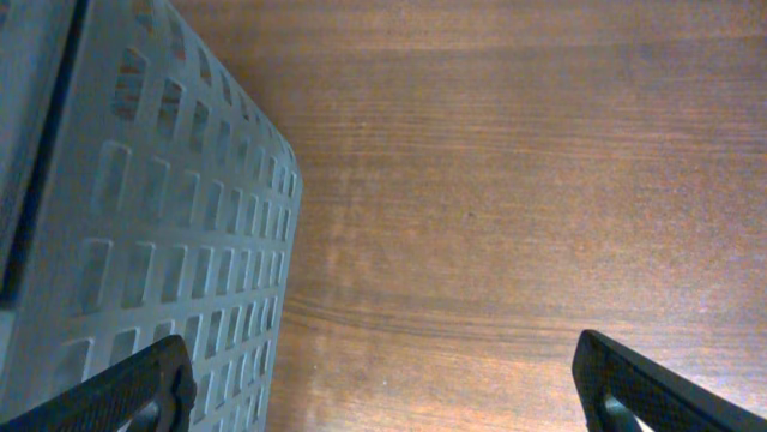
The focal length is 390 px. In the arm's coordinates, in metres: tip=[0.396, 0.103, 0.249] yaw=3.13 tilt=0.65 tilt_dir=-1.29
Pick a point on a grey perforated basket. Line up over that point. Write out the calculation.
Grey perforated basket: at (152, 245)
Going straight down, the gripper lands at: (446, 301)
Error right in the picture: about -0.113 m
Error up in the picture: about 0.033 m
Picture right, in the arm's axes = (cos(yaw), sin(yaw)) = (cos(3.13), sin(3.13)) = (-1.000, 0.012)
Picture up, in the arm's axes = (-sin(yaw), cos(yaw)) = (-0.012, -1.000)
Move = error right * picture right + error up * picture up = -0.113 * (-1.000, 0.012) + 0.033 * (-0.012, -1.000) = (0.113, -0.034) m
Target = tip + move = (0.396, 0.103) + (0.113, -0.034) = (0.509, 0.069) m
Distance to move = sqrt(0.113^2 + (-0.034)^2) = 0.118 m
Lined up already (within 0.02 m)? 0.118 >= 0.02, so no
